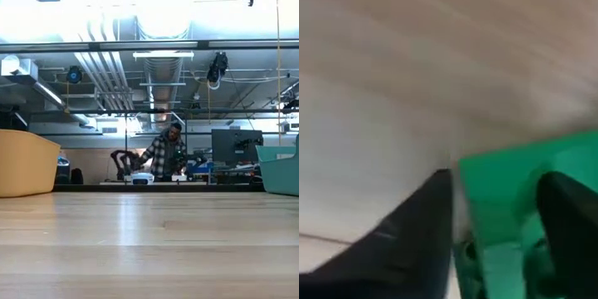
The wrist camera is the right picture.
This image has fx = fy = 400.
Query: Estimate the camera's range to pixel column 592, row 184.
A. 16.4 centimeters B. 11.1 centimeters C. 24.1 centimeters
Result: B.
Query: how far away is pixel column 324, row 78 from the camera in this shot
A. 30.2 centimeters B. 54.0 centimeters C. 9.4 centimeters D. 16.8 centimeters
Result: C.
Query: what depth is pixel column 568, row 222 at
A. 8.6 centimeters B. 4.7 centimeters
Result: A.
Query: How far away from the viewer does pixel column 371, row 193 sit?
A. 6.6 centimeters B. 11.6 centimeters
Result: B.
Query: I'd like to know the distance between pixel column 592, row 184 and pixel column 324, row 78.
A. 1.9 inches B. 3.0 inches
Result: B.
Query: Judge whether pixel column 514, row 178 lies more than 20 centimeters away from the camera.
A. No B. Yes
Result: A.
